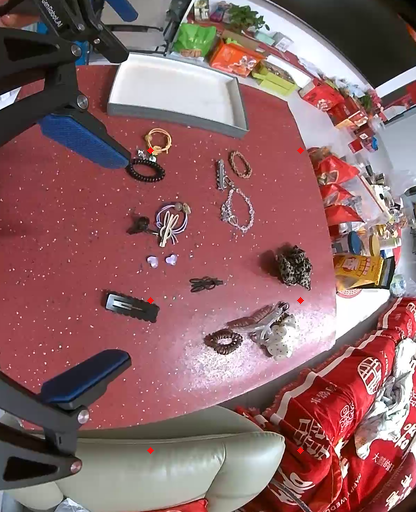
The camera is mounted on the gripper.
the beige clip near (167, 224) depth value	0.33 metres.
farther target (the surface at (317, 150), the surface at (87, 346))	The surface at (317, 150).
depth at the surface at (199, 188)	0.37 metres.
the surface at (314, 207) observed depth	0.51 metres.
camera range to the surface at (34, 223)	0.25 metres.
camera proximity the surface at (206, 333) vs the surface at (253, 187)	The surface at (206, 333).
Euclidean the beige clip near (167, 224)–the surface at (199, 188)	0.09 metres.
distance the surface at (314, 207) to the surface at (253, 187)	0.21 metres.
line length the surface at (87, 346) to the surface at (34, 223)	0.21 metres.
